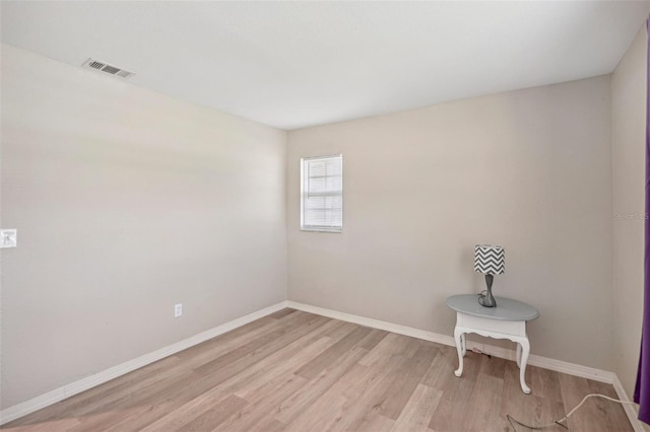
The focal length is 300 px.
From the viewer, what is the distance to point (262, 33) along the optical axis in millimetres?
1850

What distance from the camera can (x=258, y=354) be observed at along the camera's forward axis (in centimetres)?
283

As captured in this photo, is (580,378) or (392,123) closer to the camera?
(580,378)

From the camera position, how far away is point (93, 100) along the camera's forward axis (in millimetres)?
2338

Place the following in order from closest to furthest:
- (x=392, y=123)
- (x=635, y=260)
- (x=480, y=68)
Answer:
1. (x=635, y=260)
2. (x=480, y=68)
3. (x=392, y=123)

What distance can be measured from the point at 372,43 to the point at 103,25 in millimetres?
1603

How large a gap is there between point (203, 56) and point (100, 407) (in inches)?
99.1

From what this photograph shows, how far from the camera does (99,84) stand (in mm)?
2357

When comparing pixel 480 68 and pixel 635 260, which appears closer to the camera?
pixel 635 260

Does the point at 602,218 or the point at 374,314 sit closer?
the point at 602,218

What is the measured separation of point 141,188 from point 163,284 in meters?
0.89

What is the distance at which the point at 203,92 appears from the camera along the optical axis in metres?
2.75

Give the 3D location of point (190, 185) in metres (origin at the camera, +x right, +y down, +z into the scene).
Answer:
(-1.34, -0.31, 3.01)

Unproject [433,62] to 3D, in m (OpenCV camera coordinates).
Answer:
(0.78, -1.11, 2.20)

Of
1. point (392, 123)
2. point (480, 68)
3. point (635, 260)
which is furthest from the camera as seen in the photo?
point (392, 123)

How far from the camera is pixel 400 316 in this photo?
130 inches

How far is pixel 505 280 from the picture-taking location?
2.72 meters

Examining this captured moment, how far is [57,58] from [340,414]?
10.2 feet

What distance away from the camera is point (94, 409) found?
2051 mm

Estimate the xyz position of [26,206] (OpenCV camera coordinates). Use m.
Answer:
(-1.99, -0.06, 2.03)

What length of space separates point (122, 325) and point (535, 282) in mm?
3494

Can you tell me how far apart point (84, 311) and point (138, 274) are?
1.45 ft

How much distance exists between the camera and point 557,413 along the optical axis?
1.99 metres
